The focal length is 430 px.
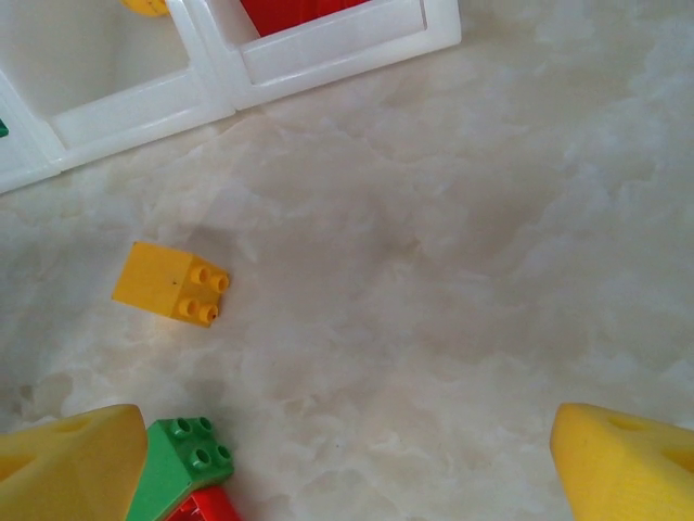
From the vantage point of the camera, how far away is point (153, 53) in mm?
298

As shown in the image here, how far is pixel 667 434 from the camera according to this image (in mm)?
75

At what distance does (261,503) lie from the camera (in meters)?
0.19

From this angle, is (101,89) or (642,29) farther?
(101,89)

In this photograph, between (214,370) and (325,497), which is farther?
(214,370)

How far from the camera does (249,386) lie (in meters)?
0.21

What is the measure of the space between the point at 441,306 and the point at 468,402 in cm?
4.2

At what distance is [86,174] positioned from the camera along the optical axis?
0.944 feet

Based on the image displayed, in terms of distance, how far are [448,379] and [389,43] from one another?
158mm

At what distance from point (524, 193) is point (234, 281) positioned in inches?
5.93

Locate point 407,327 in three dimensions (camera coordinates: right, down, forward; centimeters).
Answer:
(2.7, 2.8, 19.3)

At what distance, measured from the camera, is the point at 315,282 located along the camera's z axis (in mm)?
213

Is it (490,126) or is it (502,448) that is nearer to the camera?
(502,448)

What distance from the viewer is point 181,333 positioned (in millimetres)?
227

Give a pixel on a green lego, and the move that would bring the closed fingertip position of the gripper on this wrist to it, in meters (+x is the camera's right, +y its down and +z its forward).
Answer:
(185, 461), offset (-0.067, 0.045, 0.080)

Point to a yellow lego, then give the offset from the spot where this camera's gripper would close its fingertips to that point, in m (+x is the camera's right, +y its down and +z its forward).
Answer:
(168, 282), offset (-0.085, -0.027, 0.107)

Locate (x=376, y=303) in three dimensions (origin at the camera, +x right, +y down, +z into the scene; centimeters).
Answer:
(1.4, 1.8, 20.1)

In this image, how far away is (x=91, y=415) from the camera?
84 millimetres

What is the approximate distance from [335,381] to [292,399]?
23 mm
